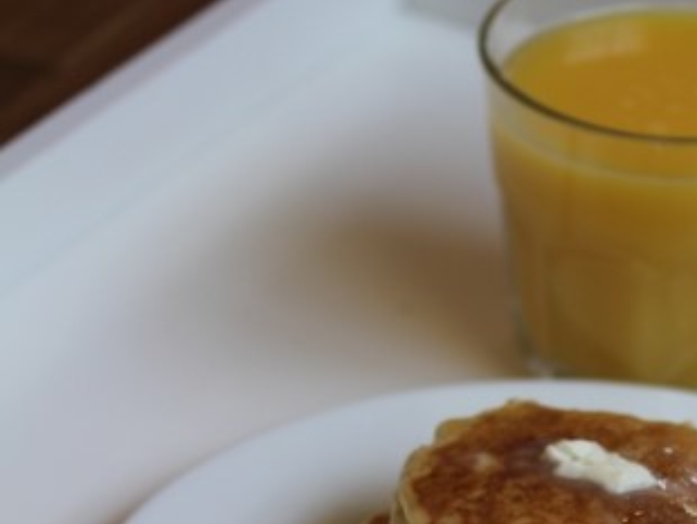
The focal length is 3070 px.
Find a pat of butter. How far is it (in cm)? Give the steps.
Location: (599, 466)
Edge pixels: (545, 448), (657, 484)
Size in pixels = sqrt((657 - 545)**2 + (484 - 448)**2) = 118 px
True size ~ 2.4 cm
Distance = focal length * true size / size in pixels = 3070 * 2.4 / 118 = 62.4 cm
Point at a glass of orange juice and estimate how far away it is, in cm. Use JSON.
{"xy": [677, 165], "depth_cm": 68.7}
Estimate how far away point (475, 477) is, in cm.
61.8
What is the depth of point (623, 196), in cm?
69.5
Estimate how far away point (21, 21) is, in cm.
93.0
